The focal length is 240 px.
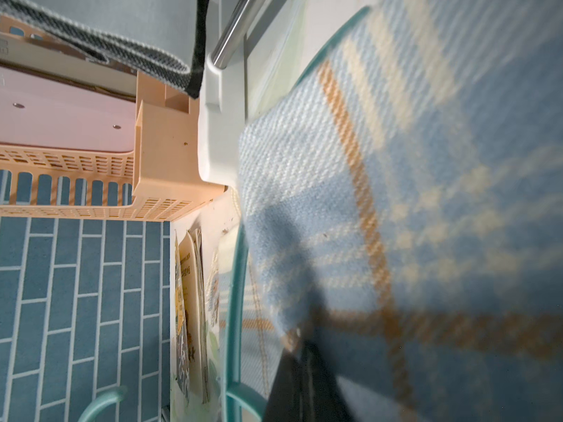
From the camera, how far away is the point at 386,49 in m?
0.064

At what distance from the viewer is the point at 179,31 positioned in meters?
0.155

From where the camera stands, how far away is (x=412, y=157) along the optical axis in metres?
0.061

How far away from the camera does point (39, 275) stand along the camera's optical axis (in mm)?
518

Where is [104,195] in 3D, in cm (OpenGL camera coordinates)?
(-35.1, 2.7, -49.5)

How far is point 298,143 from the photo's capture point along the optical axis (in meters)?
0.086

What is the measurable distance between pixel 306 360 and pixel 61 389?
67.5 centimetres

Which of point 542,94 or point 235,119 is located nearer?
point 542,94

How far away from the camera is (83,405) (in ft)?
1.640

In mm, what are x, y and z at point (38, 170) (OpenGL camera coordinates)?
(-423, 65, -441)

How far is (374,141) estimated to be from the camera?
0.069 metres

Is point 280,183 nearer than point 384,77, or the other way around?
point 384,77

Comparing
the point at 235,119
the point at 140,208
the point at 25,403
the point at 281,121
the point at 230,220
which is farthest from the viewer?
the point at 25,403

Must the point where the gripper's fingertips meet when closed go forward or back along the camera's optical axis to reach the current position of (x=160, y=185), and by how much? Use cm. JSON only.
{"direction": "forward", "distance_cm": 17.1}

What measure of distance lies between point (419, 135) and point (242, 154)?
0.066 meters

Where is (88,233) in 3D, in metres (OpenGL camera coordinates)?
(-0.451, -0.051, -0.580)

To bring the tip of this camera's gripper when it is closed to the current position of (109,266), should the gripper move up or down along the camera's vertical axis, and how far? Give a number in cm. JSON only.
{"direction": "down", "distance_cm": 7.0}

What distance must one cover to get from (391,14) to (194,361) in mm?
414

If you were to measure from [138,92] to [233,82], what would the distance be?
0.140 metres

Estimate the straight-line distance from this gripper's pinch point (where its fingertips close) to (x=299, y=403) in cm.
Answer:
3.0

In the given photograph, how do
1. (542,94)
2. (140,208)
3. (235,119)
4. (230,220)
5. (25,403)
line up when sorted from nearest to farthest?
(542,94), (235,119), (230,220), (140,208), (25,403)

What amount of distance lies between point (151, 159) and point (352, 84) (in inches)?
9.35

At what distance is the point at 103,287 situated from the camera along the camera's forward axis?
568 mm

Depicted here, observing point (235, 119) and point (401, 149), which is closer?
point (401, 149)

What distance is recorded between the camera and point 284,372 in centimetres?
7.5

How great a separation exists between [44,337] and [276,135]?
0.678 meters

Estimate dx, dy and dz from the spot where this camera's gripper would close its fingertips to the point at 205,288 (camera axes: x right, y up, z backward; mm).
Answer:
(-113, -50, -250)
